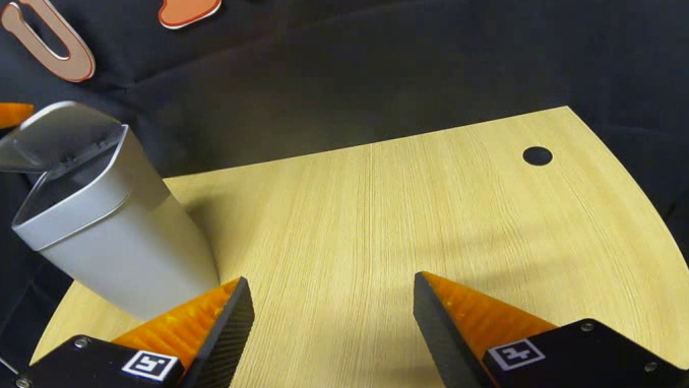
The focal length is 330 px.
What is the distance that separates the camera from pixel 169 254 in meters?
0.394

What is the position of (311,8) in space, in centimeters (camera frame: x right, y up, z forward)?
(-4.4, 30.1, 39.8)

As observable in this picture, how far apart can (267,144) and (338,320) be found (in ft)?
1.340

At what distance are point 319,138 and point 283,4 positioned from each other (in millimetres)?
299

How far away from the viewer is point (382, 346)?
0.366m

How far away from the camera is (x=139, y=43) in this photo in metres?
0.431

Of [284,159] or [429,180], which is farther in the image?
[284,159]

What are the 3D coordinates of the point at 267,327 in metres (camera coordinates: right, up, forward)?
(-0.103, -0.220, 0.422)

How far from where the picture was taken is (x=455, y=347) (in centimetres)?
9.5

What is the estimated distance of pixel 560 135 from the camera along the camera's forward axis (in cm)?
51.4

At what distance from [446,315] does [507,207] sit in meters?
0.403

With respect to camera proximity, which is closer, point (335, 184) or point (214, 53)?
point (214, 53)

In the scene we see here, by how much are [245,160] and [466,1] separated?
555mm

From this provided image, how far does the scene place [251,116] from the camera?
22.53 inches

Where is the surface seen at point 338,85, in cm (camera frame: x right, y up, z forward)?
(-0.8, 20.4, 51.7)

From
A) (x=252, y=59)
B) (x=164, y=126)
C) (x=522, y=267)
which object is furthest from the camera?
(x=164, y=126)

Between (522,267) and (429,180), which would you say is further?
(429,180)

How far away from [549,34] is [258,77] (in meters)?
0.513

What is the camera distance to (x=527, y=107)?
54.4cm

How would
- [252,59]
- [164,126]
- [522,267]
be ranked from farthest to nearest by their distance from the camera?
[164,126] → [252,59] → [522,267]

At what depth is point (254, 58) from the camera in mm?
469

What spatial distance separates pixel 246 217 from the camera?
0.597 meters

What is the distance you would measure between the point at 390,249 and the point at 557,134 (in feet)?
1.312
